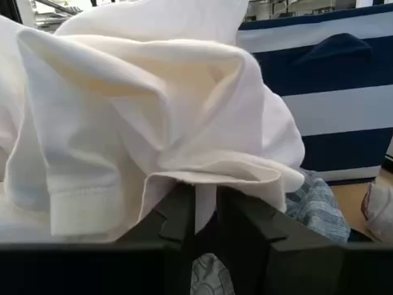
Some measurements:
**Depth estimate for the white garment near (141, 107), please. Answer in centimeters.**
10.3 centimeters

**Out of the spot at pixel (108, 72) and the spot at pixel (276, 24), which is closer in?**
the spot at pixel (108, 72)

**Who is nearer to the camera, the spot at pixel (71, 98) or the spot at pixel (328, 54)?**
the spot at pixel (71, 98)

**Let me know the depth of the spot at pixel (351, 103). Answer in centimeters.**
38.8 centimeters

